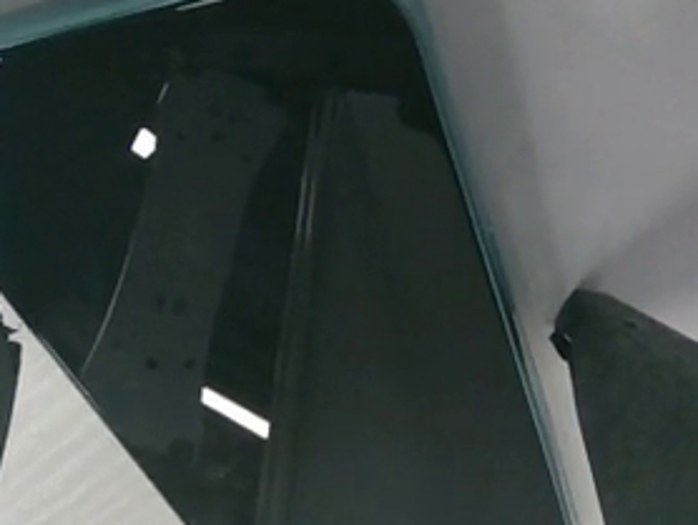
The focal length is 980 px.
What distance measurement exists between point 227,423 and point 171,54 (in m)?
0.072

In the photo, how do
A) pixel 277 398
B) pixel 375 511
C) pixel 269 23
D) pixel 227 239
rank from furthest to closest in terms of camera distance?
pixel 375 511 > pixel 277 398 > pixel 227 239 > pixel 269 23

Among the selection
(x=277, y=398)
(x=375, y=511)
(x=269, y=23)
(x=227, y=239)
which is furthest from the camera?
(x=375, y=511)

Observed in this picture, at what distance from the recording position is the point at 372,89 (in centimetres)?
11.7

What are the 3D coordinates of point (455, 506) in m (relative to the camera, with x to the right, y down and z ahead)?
(0.019, 0.043, 0.179)

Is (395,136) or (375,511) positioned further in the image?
(375,511)

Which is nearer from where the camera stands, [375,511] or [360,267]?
[360,267]

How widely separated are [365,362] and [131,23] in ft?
0.215

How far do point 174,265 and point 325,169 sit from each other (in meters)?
0.028

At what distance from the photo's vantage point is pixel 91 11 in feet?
0.365

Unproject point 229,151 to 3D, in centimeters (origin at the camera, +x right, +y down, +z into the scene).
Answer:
(-1.5, -1.4, 12.3)

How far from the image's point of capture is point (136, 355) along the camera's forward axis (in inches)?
5.97

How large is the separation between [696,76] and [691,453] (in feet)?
0.151

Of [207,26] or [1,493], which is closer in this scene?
[207,26]

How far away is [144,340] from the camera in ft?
0.489

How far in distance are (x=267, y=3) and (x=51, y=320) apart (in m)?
0.064

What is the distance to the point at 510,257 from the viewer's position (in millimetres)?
145

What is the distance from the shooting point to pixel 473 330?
14.6 centimetres

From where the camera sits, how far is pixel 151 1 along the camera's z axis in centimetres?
10.9

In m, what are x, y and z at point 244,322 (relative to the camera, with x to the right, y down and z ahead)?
(-0.016, 0.009, 0.146)

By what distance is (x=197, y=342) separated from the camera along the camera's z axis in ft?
0.489

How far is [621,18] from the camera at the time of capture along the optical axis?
0.382 ft

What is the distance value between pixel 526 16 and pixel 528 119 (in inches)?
0.60
